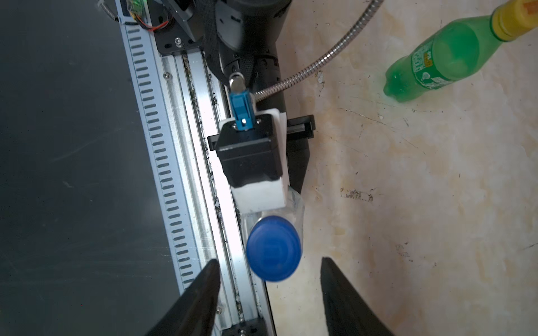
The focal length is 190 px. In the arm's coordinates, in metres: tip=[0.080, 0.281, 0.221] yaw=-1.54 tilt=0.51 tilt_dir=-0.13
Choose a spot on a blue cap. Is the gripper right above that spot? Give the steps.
Blue cap: at (273, 250)
Where the gripper would land: (270, 265)
Gap right in the image ≈ 0.001 m
Gap up in the image ≈ 0.008 m
Image right, in the arm's axes = (cos(yaw), sin(yaw)) = (cos(-1.54), sin(-1.54)) = (0.031, -1.000)
Image up, in the arm's axes = (-sin(yaw), cos(yaw)) = (1.000, 0.031)
Move = gap right × image right + gap up × image up = 0.001 × (0.031, -1.000) + 0.008 × (1.000, 0.031) = (0.008, -0.001) m
New position = tip + move = (0.080, 0.281) + (0.008, -0.001) = (0.088, 0.280) m
Distance to move = √(0.008² + (-0.001)²) = 0.008 m
Lined up (within 0.02 m)? 0.008 < 0.02, so yes
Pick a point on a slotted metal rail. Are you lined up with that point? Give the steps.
Slotted metal rail: at (162, 174)
Where the gripper would land: (270, 265)
Gap right in the image ≈ -0.153 m
Gap up in the image ≈ 0.045 m
Image right, in the arm's axes = (cos(yaw), sin(yaw)) = (cos(-1.54), sin(-1.54)) = (0.031, -1.000)
Image up, in the arm's axes = (-sin(yaw), cos(yaw)) = (1.000, 0.031)
Move = gap right × image right + gap up × image up = -0.153 × (0.031, -1.000) + 0.045 × (1.000, 0.031) = (0.040, 0.154) m
New position = tip + move = (0.080, 0.281) + (0.040, 0.154) = (0.120, 0.435) m
Distance to move = √(0.040² + 0.154²) = 0.159 m
Lined up (within 0.02 m)? 0.159 ≥ 0.02, so no
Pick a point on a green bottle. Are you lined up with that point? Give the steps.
Green bottle: at (436, 61)
Where the gripper would land: (270, 265)
Gap right in the image ≈ 0.199 m
Gap up in the image ≈ 0.170 m
Image right, in the arm's axes = (cos(yaw), sin(yaw)) = (cos(-1.54), sin(-1.54)) = (0.031, -1.000)
Image up, in the arm's axes = (-sin(yaw), cos(yaw)) = (1.000, 0.031)
Move = gap right × image right + gap up × image up = 0.199 × (0.031, -1.000) + 0.170 × (1.000, 0.031) = (0.176, -0.194) m
New position = tip + move = (0.080, 0.281) + (0.176, -0.194) = (0.256, 0.087) m
Distance to move = √(0.176² + (-0.194)²) = 0.262 m
Lined up (within 0.02 m)? 0.262 ≥ 0.02, so no
